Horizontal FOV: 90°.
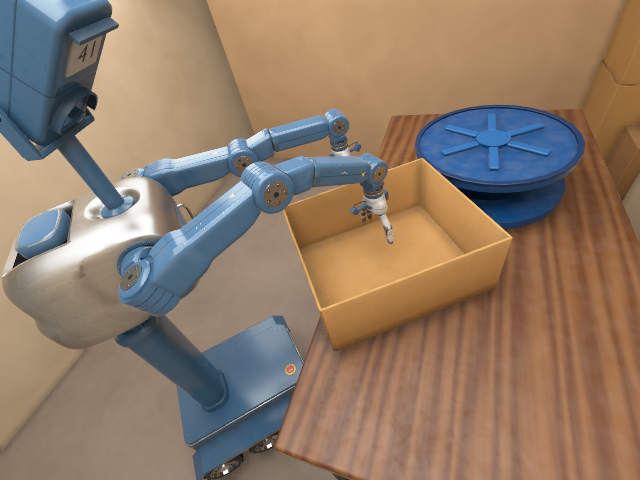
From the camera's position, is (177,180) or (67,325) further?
(177,180)

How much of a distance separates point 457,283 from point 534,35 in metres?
1.946

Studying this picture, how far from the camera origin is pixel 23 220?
1668 millimetres

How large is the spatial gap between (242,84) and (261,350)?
2.289 metres

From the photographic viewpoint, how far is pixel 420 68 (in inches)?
88.53

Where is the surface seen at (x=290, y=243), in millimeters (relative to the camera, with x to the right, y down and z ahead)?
(-216, 26, 2347)

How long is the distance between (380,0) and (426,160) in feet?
5.079

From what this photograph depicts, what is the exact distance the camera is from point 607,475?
24.87 inches

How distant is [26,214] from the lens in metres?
1.677

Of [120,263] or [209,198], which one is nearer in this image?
[120,263]

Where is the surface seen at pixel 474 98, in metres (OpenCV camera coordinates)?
(1.100, -1.007, 2.280)

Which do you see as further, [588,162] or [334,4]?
[334,4]

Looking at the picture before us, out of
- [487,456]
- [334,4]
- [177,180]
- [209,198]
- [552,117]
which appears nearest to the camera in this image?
[487,456]

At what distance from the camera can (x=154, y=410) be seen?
167.2cm

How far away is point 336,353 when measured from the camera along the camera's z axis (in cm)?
91.2

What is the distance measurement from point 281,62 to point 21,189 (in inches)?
74.54

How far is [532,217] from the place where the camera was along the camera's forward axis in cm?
106.7

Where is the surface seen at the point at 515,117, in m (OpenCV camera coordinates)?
(0.742, -0.465, 1.215)

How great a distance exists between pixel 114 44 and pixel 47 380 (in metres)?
2.067

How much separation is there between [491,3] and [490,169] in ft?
4.983

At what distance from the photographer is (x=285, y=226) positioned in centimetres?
248.9

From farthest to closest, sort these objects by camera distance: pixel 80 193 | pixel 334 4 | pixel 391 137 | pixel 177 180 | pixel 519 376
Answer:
pixel 334 4
pixel 80 193
pixel 391 137
pixel 177 180
pixel 519 376

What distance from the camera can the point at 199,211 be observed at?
9.364 feet
